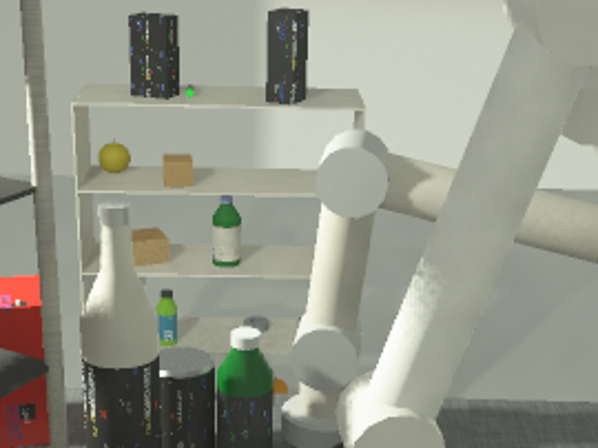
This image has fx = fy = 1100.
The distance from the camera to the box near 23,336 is 1.151 metres.
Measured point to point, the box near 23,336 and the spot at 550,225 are 0.552 metres apart.
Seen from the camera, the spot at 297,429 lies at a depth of 1.191 metres.
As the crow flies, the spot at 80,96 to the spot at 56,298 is 1.591 metres.
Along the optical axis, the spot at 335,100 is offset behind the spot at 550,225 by 1.451 metres.
